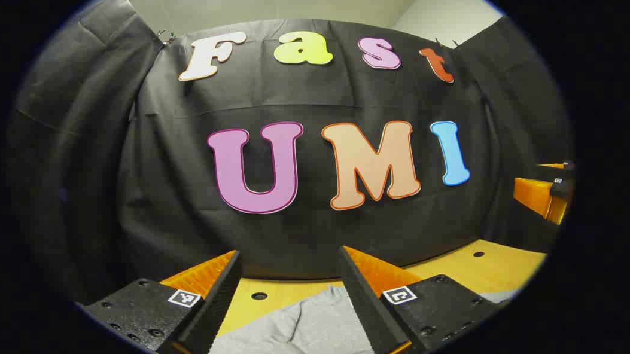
* **3D distance between pixel (306,106) and pixel (300,40) (millimetres):** 426
* **camera proximity pixel (233,139) vs pixel (383,268):** pixel (383,268)
* **pixel (383,268) → pixel (342,148) length (millimetres):** 530
* **measured distance pixel (328,189) to pixel (233,139) (millimetres):** 358
* **pixel (328,189) distance to camera (millimetres):** 608
* **estimated depth of pixel (342,148) (millimetres):** 607
